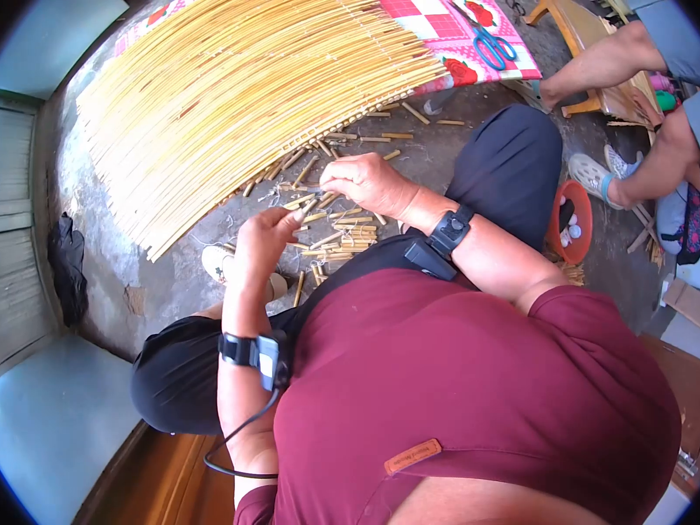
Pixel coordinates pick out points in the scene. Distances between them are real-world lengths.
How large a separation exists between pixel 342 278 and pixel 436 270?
0.424ft

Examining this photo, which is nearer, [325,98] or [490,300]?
[490,300]

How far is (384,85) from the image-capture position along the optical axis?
306 millimetres

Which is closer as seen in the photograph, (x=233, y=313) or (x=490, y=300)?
(x=490, y=300)

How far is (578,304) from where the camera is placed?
178 millimetres

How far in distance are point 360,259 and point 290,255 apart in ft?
1.051

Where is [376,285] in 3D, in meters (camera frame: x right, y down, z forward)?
(0.032, 0.028, 0.329)

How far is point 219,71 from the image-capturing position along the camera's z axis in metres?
0.289

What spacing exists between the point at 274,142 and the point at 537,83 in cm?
86.0

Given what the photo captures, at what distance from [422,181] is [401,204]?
40.9cm

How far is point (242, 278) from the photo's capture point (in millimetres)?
289

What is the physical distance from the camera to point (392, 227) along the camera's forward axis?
687 millimetres

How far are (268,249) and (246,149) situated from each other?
14.0 cm

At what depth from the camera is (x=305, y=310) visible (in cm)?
38.0

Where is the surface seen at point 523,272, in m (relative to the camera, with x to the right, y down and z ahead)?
(0.210, 0.012, 0.278)

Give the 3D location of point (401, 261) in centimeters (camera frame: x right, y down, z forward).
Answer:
(6.9, -0.2, 35.6)

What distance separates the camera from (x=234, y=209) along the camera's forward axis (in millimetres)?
650

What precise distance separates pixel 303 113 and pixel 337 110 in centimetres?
4.5

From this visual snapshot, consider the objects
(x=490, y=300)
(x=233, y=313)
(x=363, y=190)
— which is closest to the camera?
(x=490, y=300)

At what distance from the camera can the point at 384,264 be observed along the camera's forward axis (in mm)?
367

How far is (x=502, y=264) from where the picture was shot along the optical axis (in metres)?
0.289

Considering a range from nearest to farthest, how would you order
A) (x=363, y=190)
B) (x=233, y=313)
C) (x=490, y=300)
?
(x=490, y=300), (x=233, y=313), (x=363, y=190)
